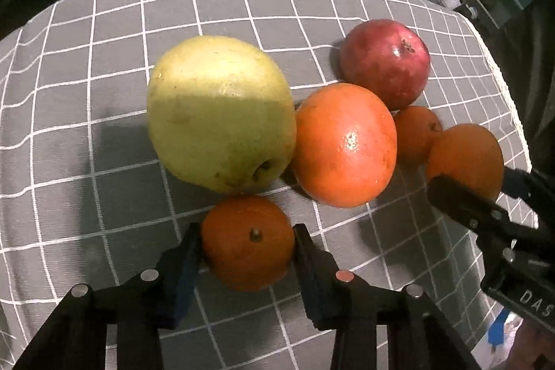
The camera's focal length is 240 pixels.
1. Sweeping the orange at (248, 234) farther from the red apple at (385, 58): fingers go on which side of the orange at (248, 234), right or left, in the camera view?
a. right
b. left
a. right
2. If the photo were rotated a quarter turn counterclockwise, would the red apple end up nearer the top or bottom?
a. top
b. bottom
a. top
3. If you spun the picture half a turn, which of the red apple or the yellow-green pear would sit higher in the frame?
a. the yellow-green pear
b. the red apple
a. the yellow-green pear
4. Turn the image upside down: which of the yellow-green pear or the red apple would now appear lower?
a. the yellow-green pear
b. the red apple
b. the red apple
